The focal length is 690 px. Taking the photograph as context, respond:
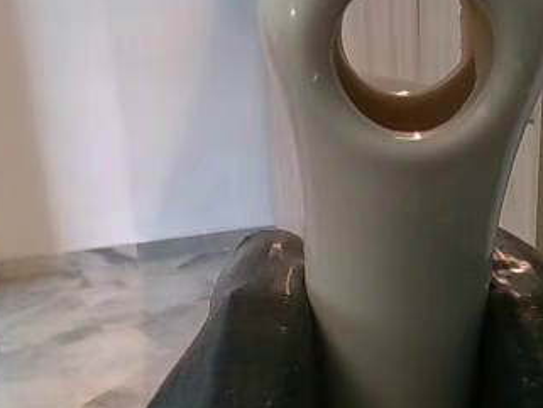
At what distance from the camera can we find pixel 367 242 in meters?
0.066

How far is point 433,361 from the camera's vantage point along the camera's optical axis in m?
0.070

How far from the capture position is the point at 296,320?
0.069m

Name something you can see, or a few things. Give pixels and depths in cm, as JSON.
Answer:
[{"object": "looped broom handle", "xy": [408, 158], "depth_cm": 6.2}]

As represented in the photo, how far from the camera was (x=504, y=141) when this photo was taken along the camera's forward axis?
0.064 meters

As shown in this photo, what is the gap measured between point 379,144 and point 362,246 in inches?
0.40

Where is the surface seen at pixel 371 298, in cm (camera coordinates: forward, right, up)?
(6.7, 1.0, -0.9)

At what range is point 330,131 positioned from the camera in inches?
2.52

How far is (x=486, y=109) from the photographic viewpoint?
62mm

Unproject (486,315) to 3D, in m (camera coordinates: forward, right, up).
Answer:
(0.073, 0.024, -0.012)

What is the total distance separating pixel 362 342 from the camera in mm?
70

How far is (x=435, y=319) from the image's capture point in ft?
0.223

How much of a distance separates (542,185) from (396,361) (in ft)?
2.568
